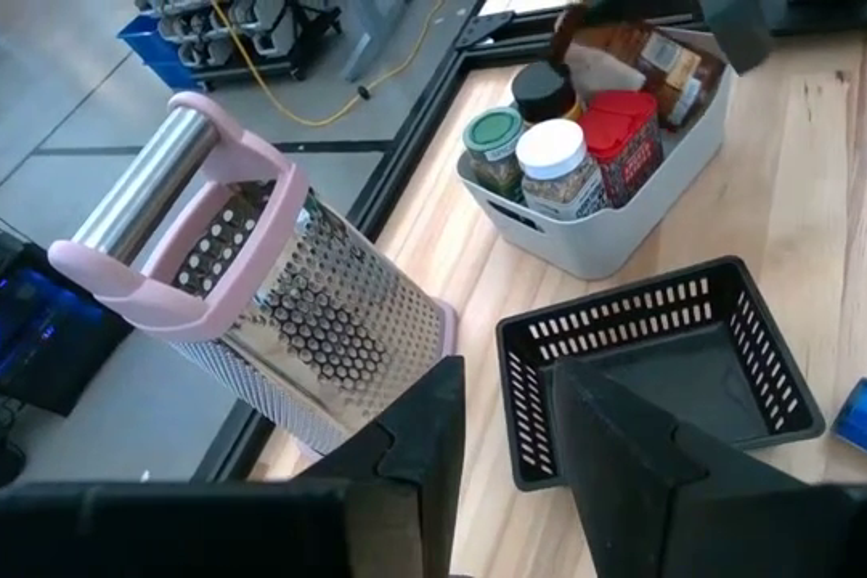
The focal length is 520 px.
Q1. Does the brown packet appear on the left or right relative to the tool tip? Use a full sentence.
A1. The brown packet is positioned to the gripper's right.

Q2. Ignoring left-right and up-down, how far ahead of the fingers along the approach axis is the brown packet? Use centimetres. Use a full sentence.
A2. The along-axis distance from the fingertips to the brown packet works out to 32.7 cm.

Q3. wrist camera vertical offset from the tool axis to the brown packet
Use centimetres. Use a full sentence.
A3. For the arm to point straight at the brown packet, its up/down shift in the gripper's own frame is 9.5 cm up.

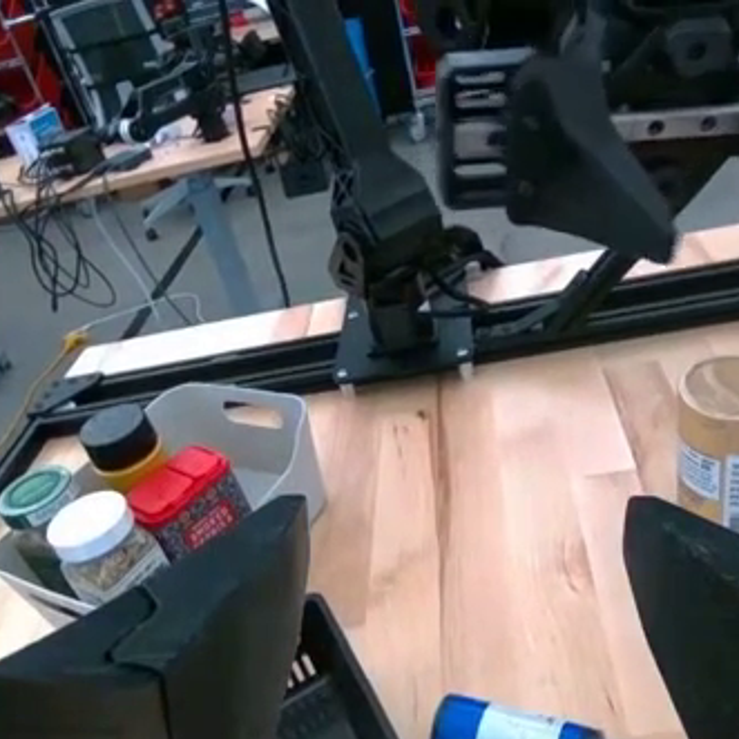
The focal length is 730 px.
Q4. Does the tan can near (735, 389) appear on the left or right relative to the tool tip? Use a full sentence.
A4. The tan can is positioned to the gripper's right.

Q5. Ignoring left-right and up-down, how far ahead of the fingers along the approach axis is the tan can? Use centimetres. Use a full sentence.
A5. The along-axis distance from the fingertips to the tan can works out to 26.1 cm.

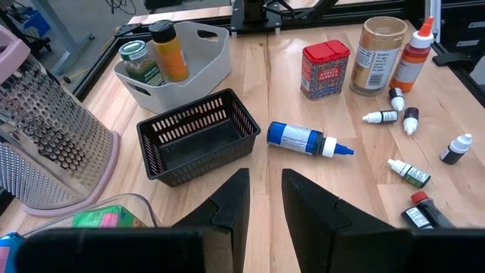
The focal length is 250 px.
Q6. Does the red paprika can appear on the left or right relative to the tool tip? Use a full sentence.
A6. The red paprika can is positioned to the gripper's right.

Q7. Ignoring left-right and up-down, how far ahead of the fingers along the approach axis is the red paprika can? Use centimetres. Use a full sentence.
A7. The along-axis distance from the fingertips to the red paprika can works out to 30.2 cm.

